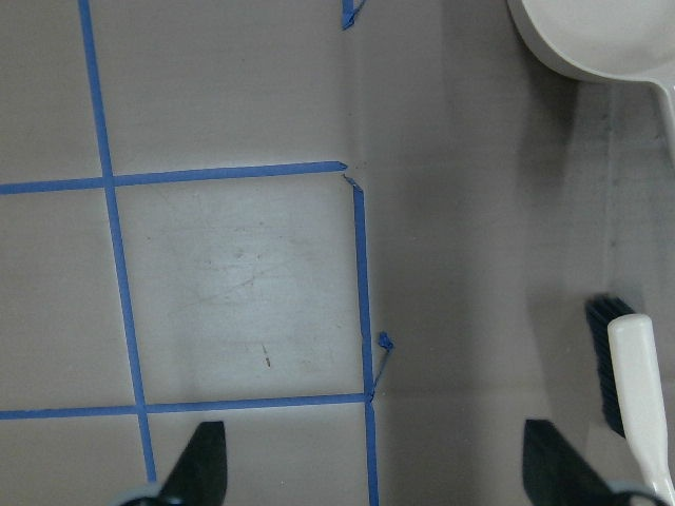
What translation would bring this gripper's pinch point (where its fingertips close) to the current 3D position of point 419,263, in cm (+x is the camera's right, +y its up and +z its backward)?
(6.5, 5.0, -32.1)

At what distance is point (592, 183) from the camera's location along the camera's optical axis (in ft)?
1.523

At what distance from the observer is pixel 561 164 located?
46.2cm

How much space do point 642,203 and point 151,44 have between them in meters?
0.485

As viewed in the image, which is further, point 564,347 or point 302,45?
point 564,347

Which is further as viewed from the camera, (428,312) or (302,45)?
(428,312)

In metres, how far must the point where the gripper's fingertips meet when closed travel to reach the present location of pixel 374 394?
0.357

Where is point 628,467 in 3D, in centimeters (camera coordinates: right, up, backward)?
(30.6, -22.6, -51.8)

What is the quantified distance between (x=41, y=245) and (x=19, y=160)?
83mm

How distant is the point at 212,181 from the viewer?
0.470 meters

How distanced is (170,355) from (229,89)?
0.272 meters

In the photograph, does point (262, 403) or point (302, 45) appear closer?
point (302, 45)

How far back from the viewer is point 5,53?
451 mm

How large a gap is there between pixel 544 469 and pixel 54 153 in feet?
1.626

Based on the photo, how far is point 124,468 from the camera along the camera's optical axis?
0.525 m

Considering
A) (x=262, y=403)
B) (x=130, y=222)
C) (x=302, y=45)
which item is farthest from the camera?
(x=262, y=403)

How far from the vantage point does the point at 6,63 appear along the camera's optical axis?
1.487 feet

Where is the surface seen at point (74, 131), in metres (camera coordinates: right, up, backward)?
(-0.252, 0.118, -0.463)

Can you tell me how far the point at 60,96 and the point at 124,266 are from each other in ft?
0.557

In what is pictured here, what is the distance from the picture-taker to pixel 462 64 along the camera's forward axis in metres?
0.448

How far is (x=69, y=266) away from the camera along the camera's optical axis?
0.487m

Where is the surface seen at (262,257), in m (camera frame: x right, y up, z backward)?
(-0.077, -0.003, -0.483)

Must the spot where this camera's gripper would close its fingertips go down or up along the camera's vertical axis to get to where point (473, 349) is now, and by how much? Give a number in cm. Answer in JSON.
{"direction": "down", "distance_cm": 3.8}

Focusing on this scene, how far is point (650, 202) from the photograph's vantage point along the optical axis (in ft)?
1.529

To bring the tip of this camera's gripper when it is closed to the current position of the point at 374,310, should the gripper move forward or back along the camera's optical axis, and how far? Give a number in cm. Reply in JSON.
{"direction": "forward", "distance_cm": 33.0}

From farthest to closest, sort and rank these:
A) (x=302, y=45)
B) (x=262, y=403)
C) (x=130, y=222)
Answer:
(x=262, y=403) > (x=130, y=222) > (x=302, y=45)

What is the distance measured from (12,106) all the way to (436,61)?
1.311 feet
